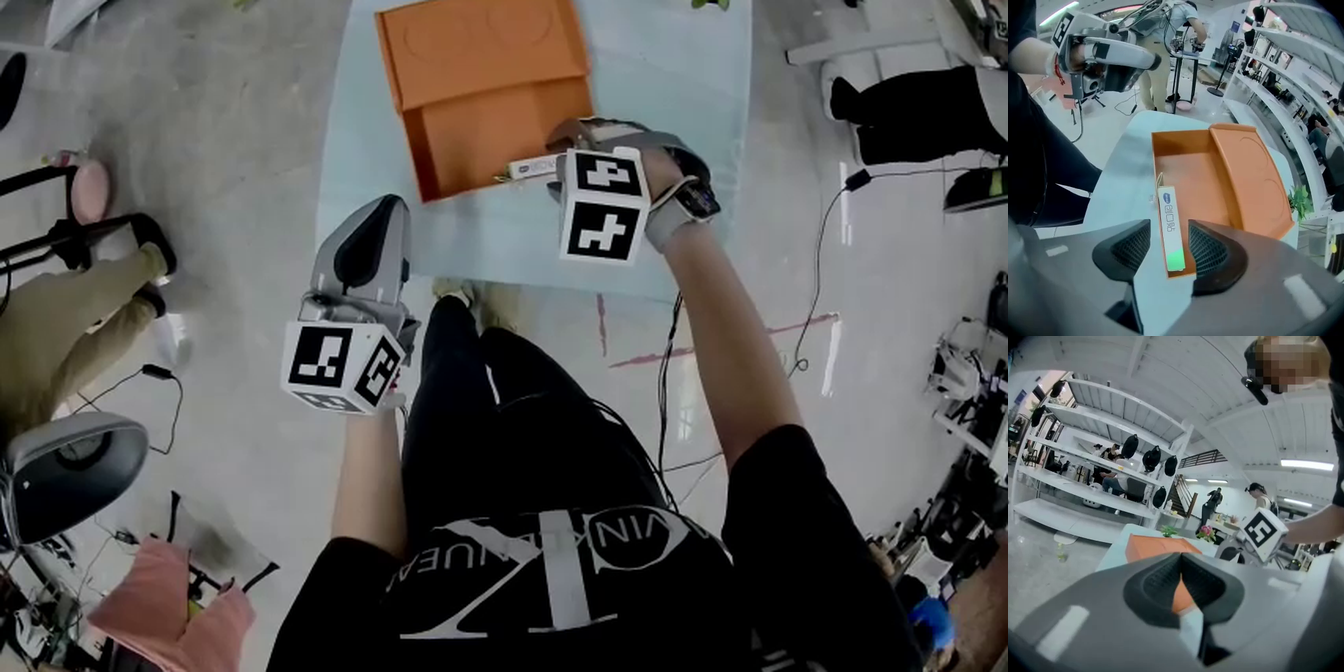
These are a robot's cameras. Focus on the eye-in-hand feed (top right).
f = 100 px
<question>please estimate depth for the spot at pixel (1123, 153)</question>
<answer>Estimated at 216 millimetres.</answer>
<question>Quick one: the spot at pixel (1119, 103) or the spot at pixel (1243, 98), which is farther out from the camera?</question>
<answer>My answer is the spot at pixel (1243, 98).</answer>
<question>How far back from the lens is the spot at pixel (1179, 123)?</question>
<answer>Close to 281 millimetres.</answer>
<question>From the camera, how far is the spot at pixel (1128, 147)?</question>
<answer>Approximately 224 millimetres.</answer>
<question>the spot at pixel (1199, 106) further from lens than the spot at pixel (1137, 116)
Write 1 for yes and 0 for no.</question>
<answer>1</answer>
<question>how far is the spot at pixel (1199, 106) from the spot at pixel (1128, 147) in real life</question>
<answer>It's about 1705 millimetres.</answer>
